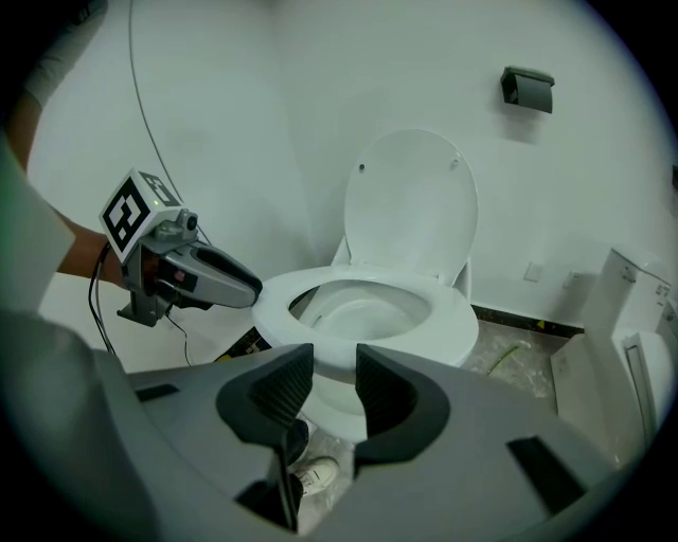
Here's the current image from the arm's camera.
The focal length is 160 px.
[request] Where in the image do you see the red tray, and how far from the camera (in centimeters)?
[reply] I can't tell, because I don't see any red tray.
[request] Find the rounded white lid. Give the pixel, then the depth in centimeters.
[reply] (412,202), 38.4 centimetres
